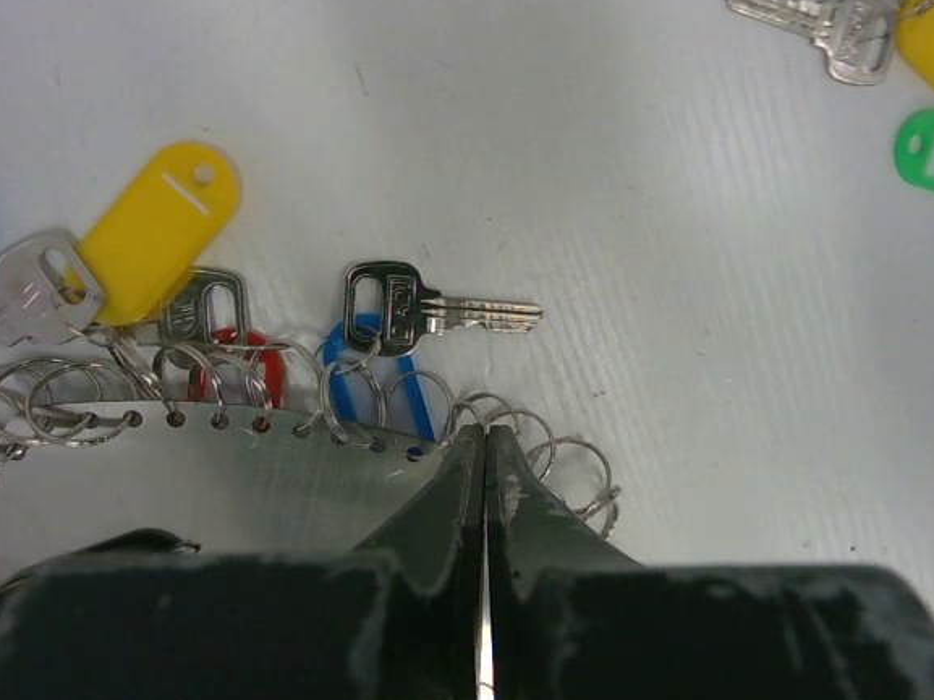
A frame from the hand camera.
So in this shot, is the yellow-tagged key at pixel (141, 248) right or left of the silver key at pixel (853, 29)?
left

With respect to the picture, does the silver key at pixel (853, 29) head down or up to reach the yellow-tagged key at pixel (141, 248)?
down

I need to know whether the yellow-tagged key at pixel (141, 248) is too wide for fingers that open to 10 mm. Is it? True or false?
true

